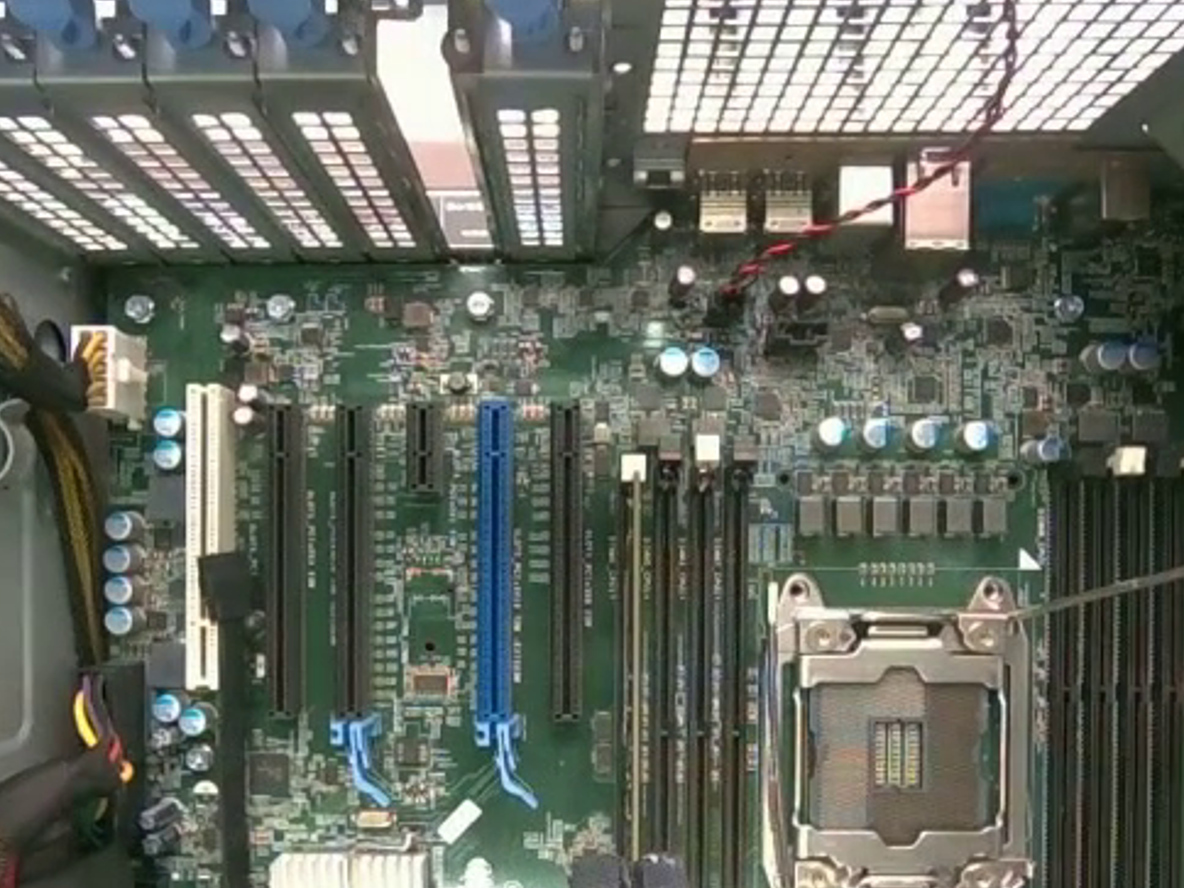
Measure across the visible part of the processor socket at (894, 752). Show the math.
Real span ≈ 7.7 cm
Edge pixels: (764, 752), (1028, 752)
Apparent span = 1028 − 764 = 264 px
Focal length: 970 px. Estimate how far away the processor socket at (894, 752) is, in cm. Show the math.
Depth = focal length × real span / apparent span = 970 × 7.7 / 264 = 28.3 cm
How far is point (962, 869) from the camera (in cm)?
27.5
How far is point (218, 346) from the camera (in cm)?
28.2
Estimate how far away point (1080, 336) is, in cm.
27.8
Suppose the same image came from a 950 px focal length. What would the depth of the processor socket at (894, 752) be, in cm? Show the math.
Depth = focal length × real span / apparent span = 950 × 7.7 / 264 = 27.7 cm
